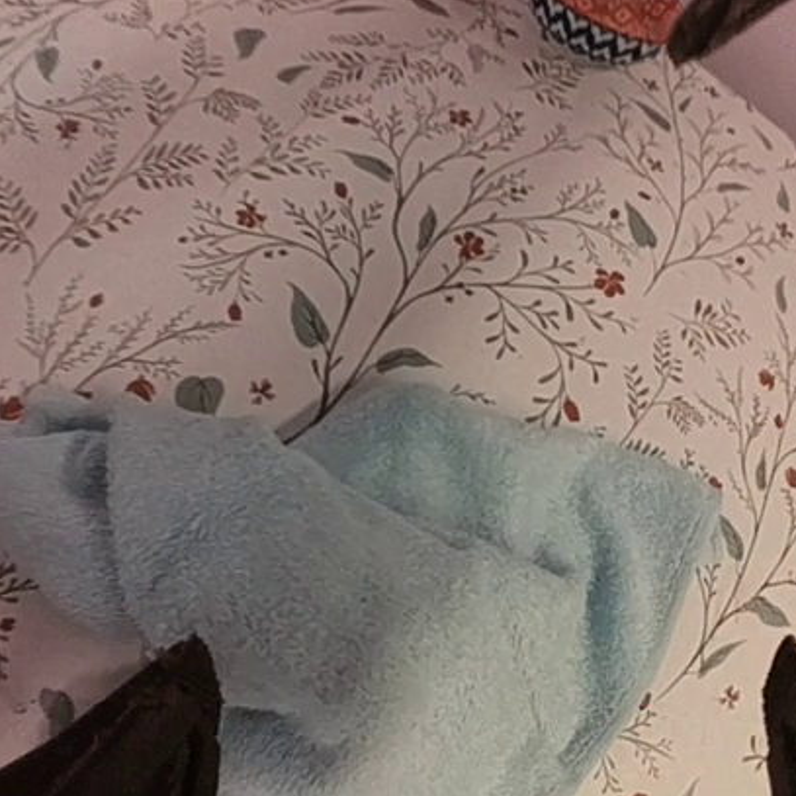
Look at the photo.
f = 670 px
Prompt: Identify the one nearer the gripper fingertips: the pale blue towel at (x=433, y=589) or the floral cloth at (x=208, y=165).
A: the floral cloth
B: the pale blue towel
Response: B

